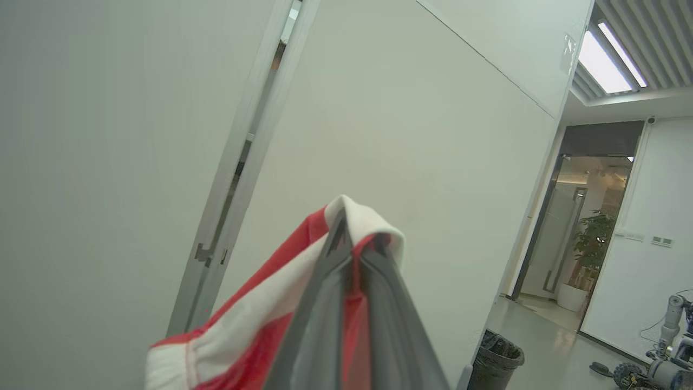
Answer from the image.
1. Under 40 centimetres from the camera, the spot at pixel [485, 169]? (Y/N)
N
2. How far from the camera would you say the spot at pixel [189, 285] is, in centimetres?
56.7 centimetres
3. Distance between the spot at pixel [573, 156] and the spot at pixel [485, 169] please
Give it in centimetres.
394.2 centimetres
